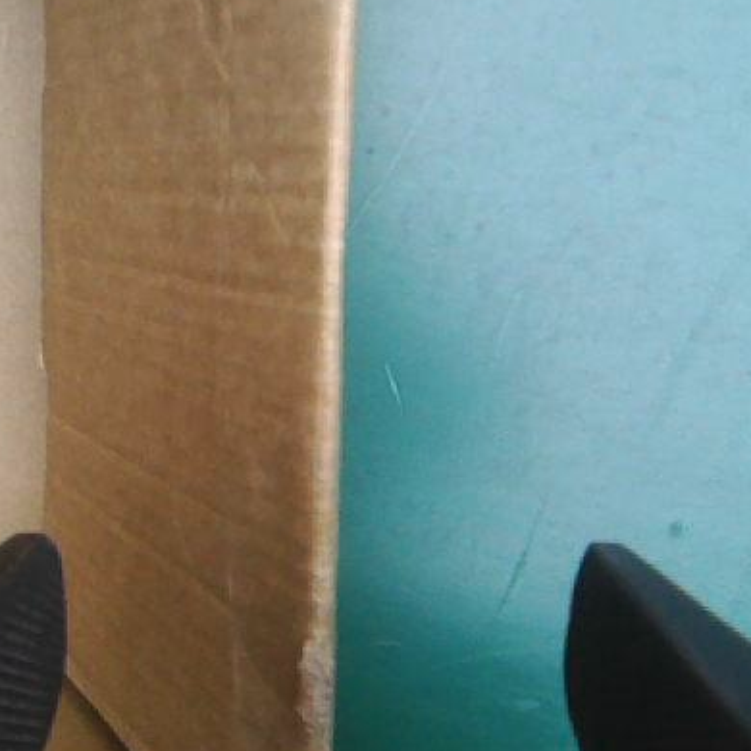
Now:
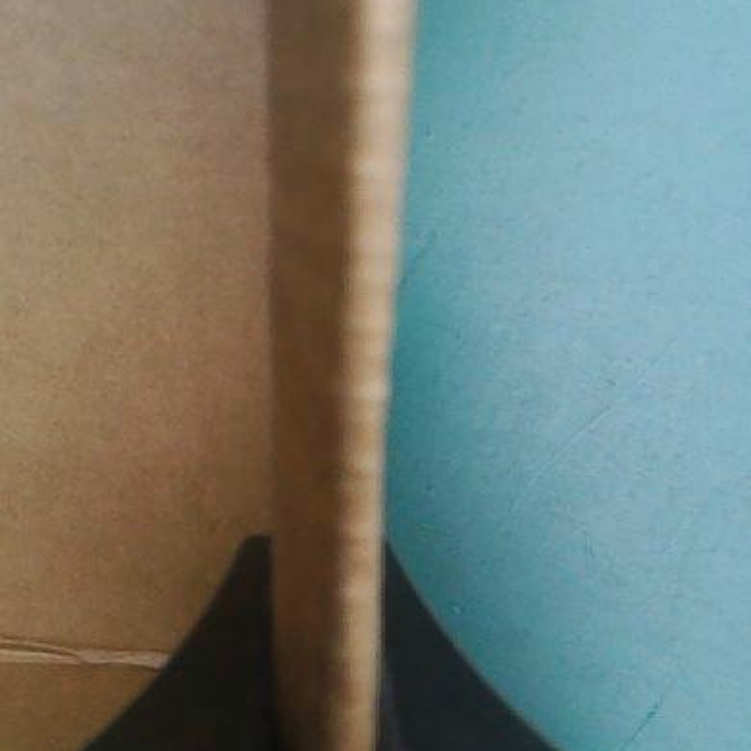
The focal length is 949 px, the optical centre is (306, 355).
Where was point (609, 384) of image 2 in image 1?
[368, 151]
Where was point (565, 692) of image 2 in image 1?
[411, 571]
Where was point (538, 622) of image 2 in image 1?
[356, 498]
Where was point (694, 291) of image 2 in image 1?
out of view
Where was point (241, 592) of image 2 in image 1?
on the gripper
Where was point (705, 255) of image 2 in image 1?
out of view
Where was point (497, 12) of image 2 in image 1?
out of view
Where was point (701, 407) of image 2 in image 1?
[499, 148]
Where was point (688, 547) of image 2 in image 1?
[522, 345]
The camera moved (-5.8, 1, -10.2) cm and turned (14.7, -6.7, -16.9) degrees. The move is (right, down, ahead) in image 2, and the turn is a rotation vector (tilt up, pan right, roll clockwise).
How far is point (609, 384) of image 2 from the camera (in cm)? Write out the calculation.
Same point in image 1: (368, 151)
Lens distortion: small
Without the rotation = (368, 151) rotated by (-14.7, 6.7, 16.9) degrees = (499, 436)
Parallax in x = 499 - 609 = -110 px
Pixels from centre = 499 - 306 = 193 px
Depth = (focal length * move right - pixels from centre * move ahead) / parallax = (949 * (-5.8) - 193 * (-10.2)) / (-110) = (-5504.2 - (-1968.6)) / (-110) = -3535.6 / (-110) = 32.1 cm
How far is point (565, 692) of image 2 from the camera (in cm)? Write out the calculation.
Same point in image 1: (411, 571)
Lens distortion: small
Without the rotation = (411, 571) rotated by (-14.7, 6.7, 16.9) degrees = (426, 895)
Parallax in y = 895 - 692 = 203 px
Pixels from centre = 895 - 355 = 540 px
Depth = (focal length * move down - pixels from centre * move ahead) / parallax = (949 * 1 - 540 * (-10.2)) / 203 = (949 - (-5508)) / 203 = 6457 / 203 = 31.8 cm
